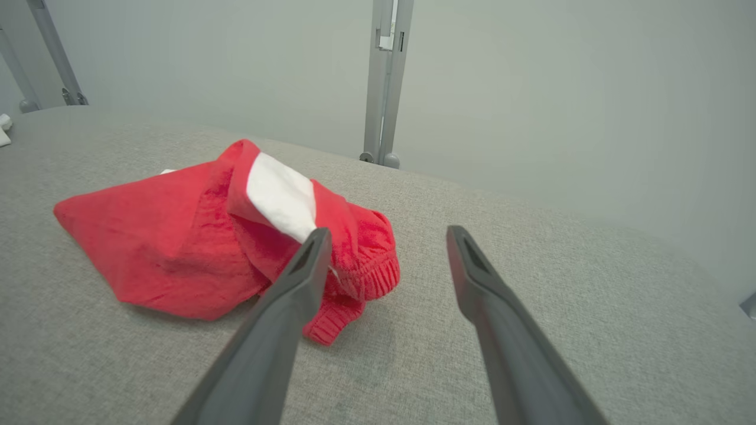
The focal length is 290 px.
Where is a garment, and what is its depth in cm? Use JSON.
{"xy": [190, 235], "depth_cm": 17.1}
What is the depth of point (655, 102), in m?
0.509
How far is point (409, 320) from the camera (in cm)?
20.6
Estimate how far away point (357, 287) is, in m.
0.146
